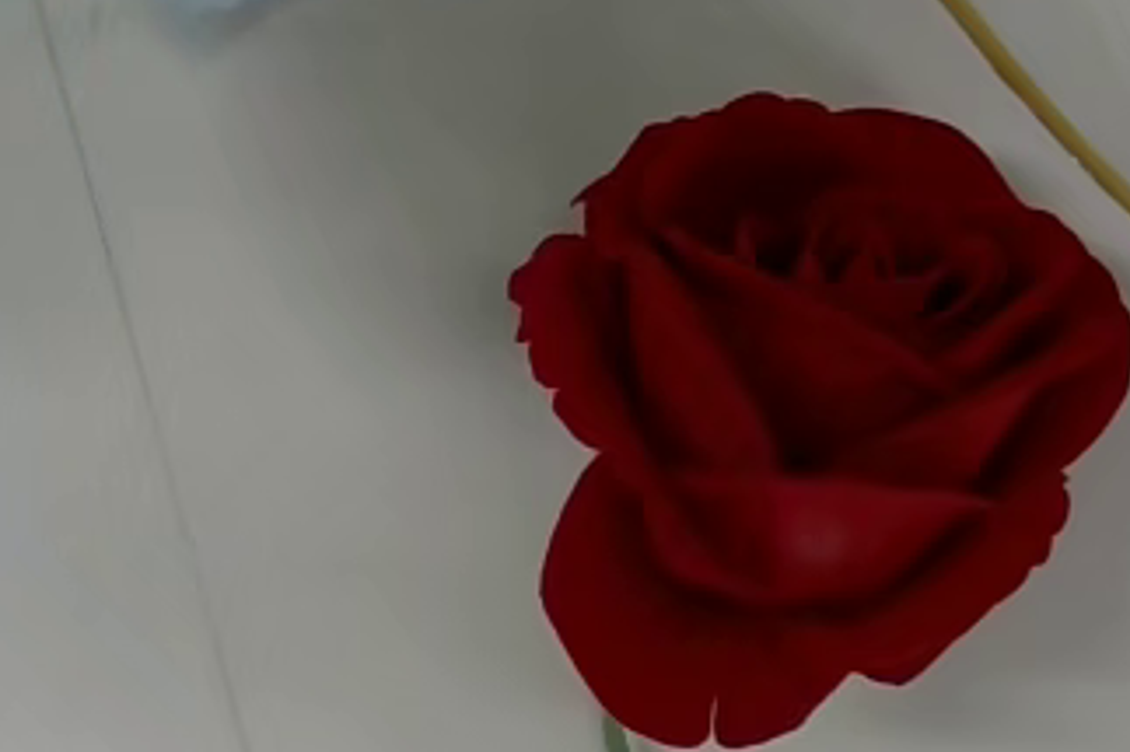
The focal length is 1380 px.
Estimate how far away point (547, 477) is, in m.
0.26
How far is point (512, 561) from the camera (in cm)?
27.0
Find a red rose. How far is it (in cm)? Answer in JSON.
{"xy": [799, 400], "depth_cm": 16.9}
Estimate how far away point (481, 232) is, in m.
0.24
